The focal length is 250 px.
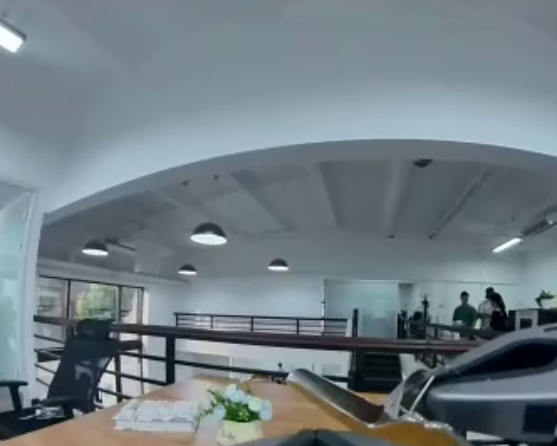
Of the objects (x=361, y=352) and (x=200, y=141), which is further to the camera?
(x=200, y=141)

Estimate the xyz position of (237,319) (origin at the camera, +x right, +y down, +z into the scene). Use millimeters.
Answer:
(-1080, 2368, 6013)

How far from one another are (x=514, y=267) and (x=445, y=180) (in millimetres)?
3166

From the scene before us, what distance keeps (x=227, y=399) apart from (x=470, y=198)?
15.300 feet

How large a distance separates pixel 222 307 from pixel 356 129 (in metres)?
5.820

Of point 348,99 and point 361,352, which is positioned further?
point 348,99

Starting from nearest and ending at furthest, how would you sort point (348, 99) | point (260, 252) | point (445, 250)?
1. point (348, 99)
2. point (445, 250)
3. point (260, 252)

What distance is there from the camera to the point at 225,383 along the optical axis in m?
1.018

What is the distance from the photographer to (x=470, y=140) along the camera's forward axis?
116.0cm

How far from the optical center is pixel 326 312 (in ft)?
18.121

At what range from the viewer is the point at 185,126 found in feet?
6.309

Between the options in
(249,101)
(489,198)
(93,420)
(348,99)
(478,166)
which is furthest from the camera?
(489,198)

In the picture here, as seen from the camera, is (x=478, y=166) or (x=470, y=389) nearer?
(x=470, y=389)

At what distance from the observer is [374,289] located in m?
5.355

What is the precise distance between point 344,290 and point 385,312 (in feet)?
3.502

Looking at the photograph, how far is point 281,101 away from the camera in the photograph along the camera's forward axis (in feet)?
5.421

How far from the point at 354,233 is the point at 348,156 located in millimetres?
4396

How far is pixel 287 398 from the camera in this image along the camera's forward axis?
32.43 inches

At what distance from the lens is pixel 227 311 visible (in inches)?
242.37

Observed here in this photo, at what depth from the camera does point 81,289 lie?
15.598ft

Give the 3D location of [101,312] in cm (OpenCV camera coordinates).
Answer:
(-418.5, 180.4, 508.7)

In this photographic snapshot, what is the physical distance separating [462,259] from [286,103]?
5219 mm

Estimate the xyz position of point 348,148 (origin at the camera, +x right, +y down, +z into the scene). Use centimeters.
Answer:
(38.3, -43.6, 144.9)
